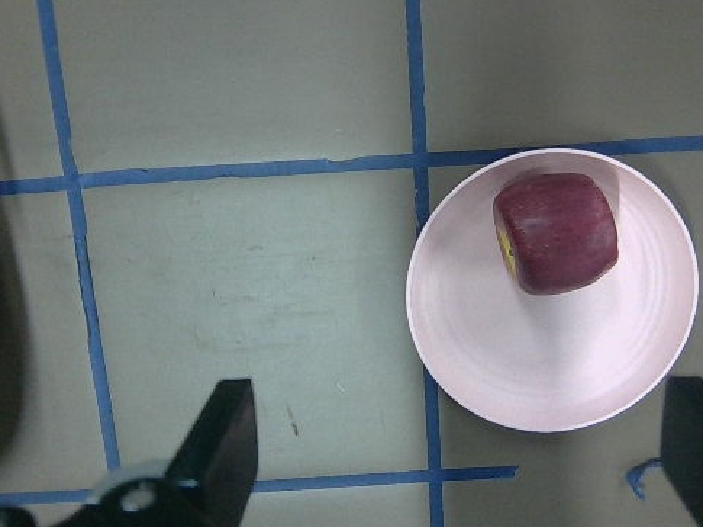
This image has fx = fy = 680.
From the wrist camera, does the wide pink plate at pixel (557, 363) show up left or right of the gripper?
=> right
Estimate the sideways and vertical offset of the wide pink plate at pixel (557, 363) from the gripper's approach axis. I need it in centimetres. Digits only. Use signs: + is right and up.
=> (8.8, -12.2)
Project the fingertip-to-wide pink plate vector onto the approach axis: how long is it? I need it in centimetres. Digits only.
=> 31.0
